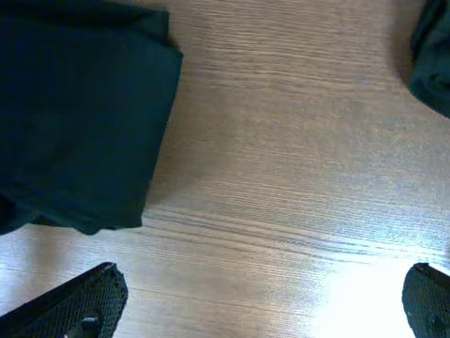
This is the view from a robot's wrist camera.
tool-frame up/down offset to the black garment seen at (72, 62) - up: 4.2 centimetres
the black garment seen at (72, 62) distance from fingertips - 31.2 centimetres
